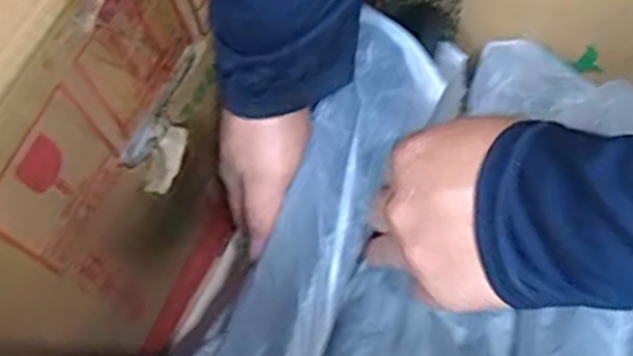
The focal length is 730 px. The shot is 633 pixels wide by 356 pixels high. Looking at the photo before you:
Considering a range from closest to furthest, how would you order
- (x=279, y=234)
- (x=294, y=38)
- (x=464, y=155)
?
(x=464, y=155)
(x=294, y=38)
(x=279, y=234)

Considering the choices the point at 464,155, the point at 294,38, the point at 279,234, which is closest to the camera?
the point at 464,155

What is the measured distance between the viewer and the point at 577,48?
0.44 metres

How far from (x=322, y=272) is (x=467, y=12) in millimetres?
191

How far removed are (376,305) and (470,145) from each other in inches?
5.23

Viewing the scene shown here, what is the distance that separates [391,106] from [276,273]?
0.11 m

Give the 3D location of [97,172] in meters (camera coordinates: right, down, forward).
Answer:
(-0.102, -0.002, 0.355)

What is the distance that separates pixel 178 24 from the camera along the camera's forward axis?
1.235ft

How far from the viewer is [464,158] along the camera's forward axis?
1.014 feet

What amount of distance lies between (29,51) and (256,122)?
0.471ft

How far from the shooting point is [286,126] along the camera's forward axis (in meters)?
0.40

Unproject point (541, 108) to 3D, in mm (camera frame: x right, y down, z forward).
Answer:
(139, -43, 441)

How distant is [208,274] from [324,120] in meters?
0.19

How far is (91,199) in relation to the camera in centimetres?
35.9

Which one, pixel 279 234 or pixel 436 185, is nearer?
pixel 436 185

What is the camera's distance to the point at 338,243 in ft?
1.30

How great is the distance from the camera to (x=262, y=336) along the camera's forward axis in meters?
0.40

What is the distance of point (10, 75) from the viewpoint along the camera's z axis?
0.28 m

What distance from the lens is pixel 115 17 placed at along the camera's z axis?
320mm

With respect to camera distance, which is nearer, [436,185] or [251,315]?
[436,185]

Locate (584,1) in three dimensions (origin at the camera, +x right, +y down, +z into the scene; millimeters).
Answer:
(151, -99, 400)

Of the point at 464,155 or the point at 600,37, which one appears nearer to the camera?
the point at 464,155

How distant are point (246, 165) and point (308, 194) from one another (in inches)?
1.50
